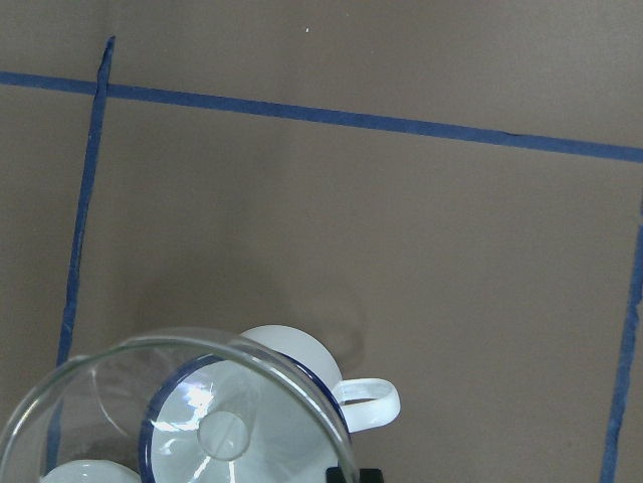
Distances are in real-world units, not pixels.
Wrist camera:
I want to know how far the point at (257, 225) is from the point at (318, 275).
0.057 m

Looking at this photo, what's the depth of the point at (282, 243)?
I'd say 0.338 m.

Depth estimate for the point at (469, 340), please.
Roughly 0.327 m.

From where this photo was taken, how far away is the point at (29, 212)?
Depth: 0.354 m.

